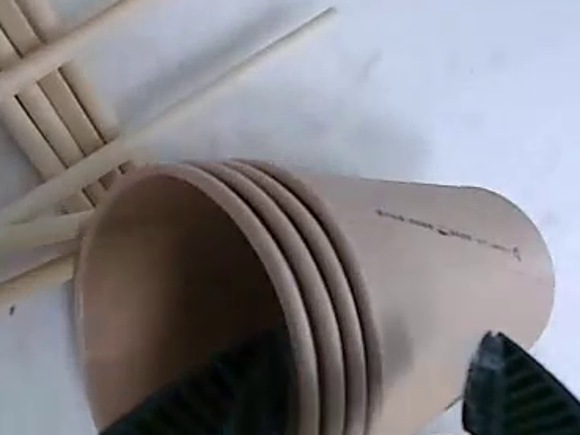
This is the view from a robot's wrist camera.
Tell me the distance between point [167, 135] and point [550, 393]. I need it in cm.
about 12.0 cm
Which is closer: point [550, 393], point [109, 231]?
point [550, 393]
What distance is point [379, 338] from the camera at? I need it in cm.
about 13.9 cm
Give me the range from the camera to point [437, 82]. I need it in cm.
about 23.7 cm
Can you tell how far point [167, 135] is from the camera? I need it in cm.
about 19.2 cm
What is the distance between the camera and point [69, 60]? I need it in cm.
about 18.2 cm
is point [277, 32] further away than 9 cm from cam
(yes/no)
yes
